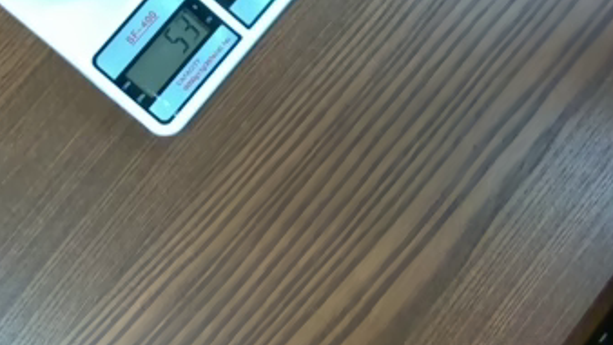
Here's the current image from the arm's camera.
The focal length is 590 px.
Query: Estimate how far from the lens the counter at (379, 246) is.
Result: 35.4 cm.
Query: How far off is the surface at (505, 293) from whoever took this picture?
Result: 36.8 cm.
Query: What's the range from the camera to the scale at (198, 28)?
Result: 32.4 cm.
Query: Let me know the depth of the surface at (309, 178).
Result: 34.9 cm.
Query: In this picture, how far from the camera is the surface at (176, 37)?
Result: 32.0 cm.
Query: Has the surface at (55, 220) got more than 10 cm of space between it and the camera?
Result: Yes.
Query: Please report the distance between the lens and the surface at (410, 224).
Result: 35.9 cm.
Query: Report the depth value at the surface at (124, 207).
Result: 32.4 cm.
